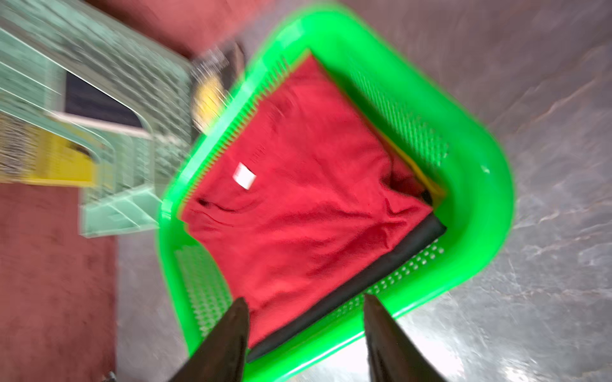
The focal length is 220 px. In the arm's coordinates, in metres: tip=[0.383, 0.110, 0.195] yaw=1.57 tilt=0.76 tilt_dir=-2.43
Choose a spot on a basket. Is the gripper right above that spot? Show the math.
Basket: pixel (432, 129)
Where the gripper would land: (371, 259)
Offset right in the picture ≈ 0.051 m
Offset up in the picture ≈ 0.098 m
Picture right, in the arm's axes = (cos(yaw), sin(yaw)) = (cos(1.57), sin(1.57)) = (0.001, 1.000)
Picture up, in the arm's axes = (-sin(yaw), cos(yaw)) = (-1.000, 0.001)
Move = offset right × picture right + offset up × picture up = 0.051 × (0.001, 1.000) + 0.098 × (-1.000, 0.001) = (-0.098, 0.051) m
New position = tip + move = (0.383, 0.110) + (-0.098, 0.051) = (0.285, 0.161) m
Distance to move = √((-0.098)² + 0.051²) = 0.110 m
Lined up (within 0.02 m)? 0.110 ≥ 0.02, so no
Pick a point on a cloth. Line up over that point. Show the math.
Cloth: pixel (324, 208)
Where the gripper would land: (371, 259)
Offset right in the picture ≈ -0.057 m
Offset up in the picture ≈ 0.042 m
Picture right, in the arm's axes = (cos(yaw), sin(yaw)) = (cos(1.57), sin(1.57)) = (0.001, 1.000)
Picture up, in the arm's axes = (-sin(yaw), cos(yaw)) = (-1.000, 0.001)
Move = offset right × picture right + offset up × picture up = -0.057 × (0.001, 1.000) + 0.042 × (-1.000, 0.001) = (-0.042, -0.057) m
New position = tip + move = (0.383, 0.110) + (-0.042, -0.057) = (0.341, 0.053) m
Distance to move = √((-0.042)² + (-0.057)²) = 0.071 m
Lined up already (within 0.02 m)? 0.071 ≥ 0.02, so no
